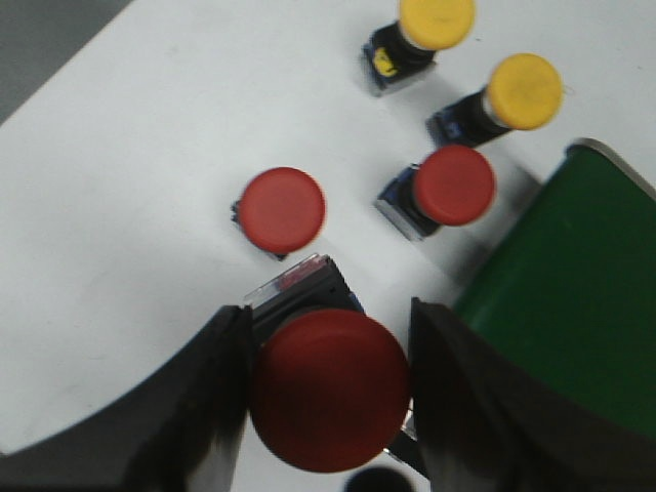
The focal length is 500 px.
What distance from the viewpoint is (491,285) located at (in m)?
0.24

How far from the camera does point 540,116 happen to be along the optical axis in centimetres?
24.0

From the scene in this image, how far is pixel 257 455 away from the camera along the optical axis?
277 millimetres

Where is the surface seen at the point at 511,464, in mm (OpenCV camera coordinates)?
(24, 32, 68)

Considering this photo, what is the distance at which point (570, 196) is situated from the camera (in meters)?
0.25

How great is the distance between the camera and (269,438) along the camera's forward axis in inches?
4.40

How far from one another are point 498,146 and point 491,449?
0.27 metres

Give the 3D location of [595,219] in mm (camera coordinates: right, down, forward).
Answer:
(129, -2, 246)

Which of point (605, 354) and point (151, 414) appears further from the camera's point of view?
point (605, 354)

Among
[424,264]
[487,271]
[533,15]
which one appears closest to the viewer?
[487,271]

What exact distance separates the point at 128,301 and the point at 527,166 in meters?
0.25

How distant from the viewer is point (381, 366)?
0.11 metres

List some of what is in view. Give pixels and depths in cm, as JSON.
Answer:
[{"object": "red button", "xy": [330, 394], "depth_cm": 11.2}, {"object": "green belt", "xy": [573, 297], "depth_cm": 24.1}]

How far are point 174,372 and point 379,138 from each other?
23.6 cm

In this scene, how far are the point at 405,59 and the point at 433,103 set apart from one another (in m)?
0.05

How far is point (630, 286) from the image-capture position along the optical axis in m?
0.25

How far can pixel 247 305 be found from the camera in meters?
0.12
